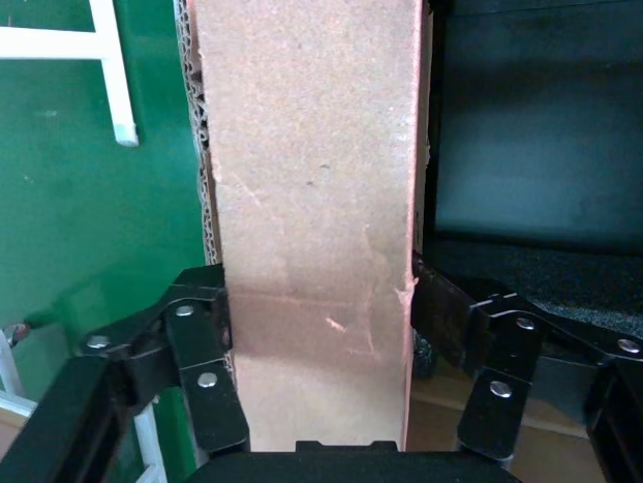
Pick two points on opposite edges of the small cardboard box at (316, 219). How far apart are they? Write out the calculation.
Real size ≈ 5.5 cm
Edges: (218, 219), (412, 219)
Size in pixels = 412 − 218 = 194 px
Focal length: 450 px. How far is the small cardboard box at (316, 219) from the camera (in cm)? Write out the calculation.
Depth = focal length × real size / size in pixels = 450 × 5.5 / 194 = 12.8 cm
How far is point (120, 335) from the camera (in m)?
0.112
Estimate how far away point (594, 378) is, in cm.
10.1
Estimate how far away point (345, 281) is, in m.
0.129
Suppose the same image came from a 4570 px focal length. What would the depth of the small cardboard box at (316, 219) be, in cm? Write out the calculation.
Depth = focal length × real size / size in pixels = 4570 × 5.5 / 194 = 129.6 cm
